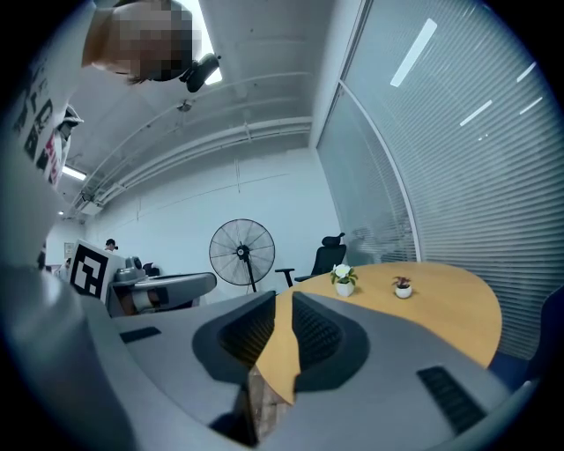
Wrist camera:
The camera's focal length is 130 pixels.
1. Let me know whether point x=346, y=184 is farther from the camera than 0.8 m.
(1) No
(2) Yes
2
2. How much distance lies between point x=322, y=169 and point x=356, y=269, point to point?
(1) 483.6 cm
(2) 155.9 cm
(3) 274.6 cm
2
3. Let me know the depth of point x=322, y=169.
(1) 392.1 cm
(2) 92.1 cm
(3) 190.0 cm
3
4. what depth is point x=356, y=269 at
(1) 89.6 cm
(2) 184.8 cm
1
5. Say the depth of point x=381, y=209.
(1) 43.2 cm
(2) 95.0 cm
2
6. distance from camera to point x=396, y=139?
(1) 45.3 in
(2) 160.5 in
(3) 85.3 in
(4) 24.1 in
4
